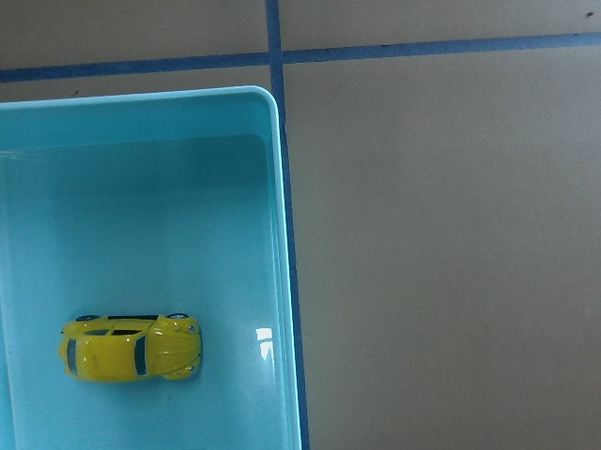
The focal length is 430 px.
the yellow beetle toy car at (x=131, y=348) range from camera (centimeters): 31.4
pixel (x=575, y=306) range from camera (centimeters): 36.6
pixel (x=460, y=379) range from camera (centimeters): 36.5
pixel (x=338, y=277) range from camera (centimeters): 35.8
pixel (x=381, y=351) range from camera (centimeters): 36.2
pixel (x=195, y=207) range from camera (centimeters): 35.0
